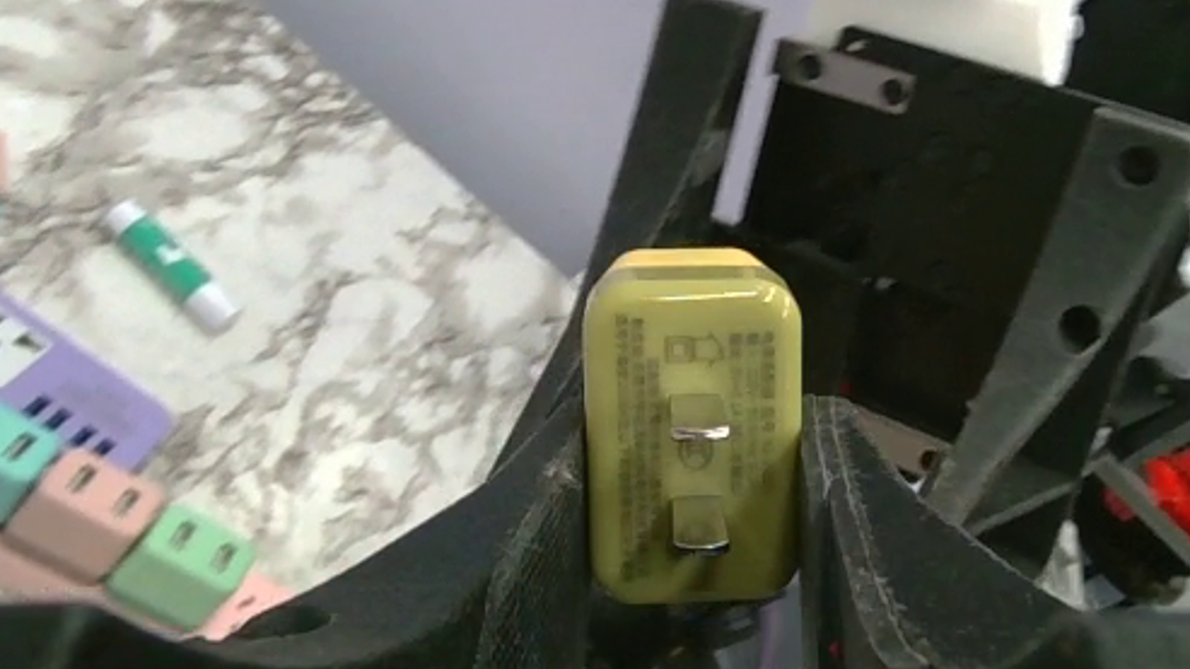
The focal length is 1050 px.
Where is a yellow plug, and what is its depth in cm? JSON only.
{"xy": [689, 327], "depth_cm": 12.7}
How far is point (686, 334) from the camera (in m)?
0.13
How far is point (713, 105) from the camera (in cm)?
22.2
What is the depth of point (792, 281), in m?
0.24
